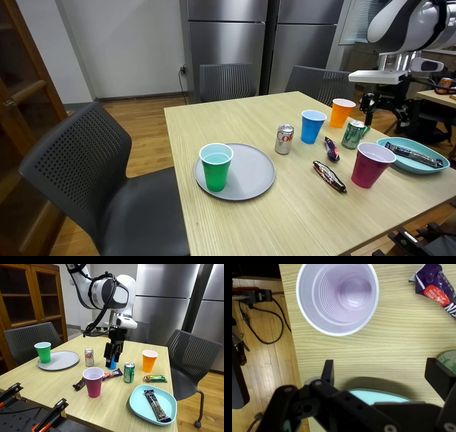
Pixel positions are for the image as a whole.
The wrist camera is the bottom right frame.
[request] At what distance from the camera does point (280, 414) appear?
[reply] Approximately 8.8 cm.
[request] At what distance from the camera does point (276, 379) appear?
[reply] Approximately 143.6 cm.
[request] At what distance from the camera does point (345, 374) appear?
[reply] Approximately 34.8 cm.
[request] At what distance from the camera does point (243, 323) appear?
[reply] Approximately 131.6 cm.
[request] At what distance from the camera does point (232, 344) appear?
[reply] Approximately 29.5 cm.
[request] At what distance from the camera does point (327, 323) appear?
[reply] Approximately 20.9 cm.
